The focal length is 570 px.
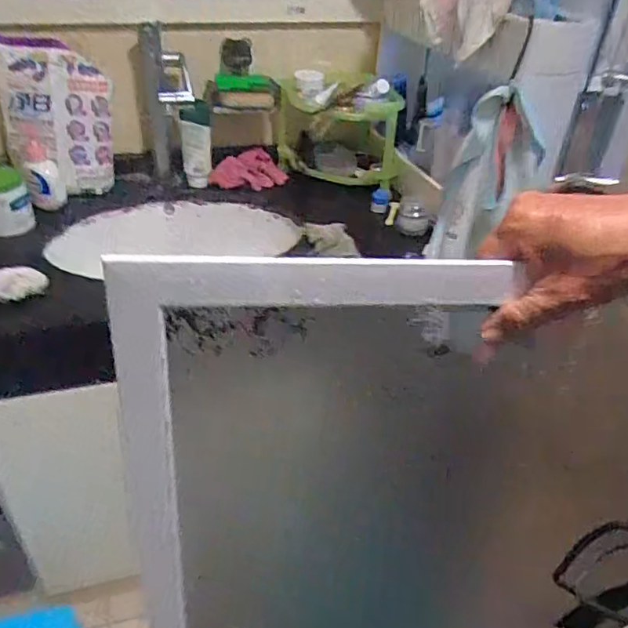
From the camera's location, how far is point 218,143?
3.907 ft

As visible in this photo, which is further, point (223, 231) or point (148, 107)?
point (223, 231)

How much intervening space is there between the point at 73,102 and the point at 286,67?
1.448 ft

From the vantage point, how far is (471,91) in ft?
3.31

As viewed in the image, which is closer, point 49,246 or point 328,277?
point 328,277

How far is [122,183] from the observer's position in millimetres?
1159

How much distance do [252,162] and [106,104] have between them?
314 mm

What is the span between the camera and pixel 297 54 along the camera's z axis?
1181mm

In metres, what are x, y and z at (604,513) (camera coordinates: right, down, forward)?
(0.273, 0.187, 0.536)

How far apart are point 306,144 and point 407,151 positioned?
215 mm

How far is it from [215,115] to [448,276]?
0.90m

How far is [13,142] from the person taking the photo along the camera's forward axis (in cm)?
103.8

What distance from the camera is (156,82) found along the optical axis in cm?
108.2

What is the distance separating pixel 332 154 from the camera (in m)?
1.21

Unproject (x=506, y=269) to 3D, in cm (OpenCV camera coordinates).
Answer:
(11.8, -2.8, 35.5)

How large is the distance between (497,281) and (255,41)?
0.95m

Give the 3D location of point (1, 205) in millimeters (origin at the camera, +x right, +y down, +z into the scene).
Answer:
(-524, -181, 948)

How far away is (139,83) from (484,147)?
65.1 centimetres

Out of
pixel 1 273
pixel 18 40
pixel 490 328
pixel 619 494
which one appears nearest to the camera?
pixel 490 328

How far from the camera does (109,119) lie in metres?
1.06

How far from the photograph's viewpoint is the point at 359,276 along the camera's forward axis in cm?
34.6

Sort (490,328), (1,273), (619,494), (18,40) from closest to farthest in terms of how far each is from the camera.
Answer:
(490,328)
(619,494)
(1,273)
(18,40)
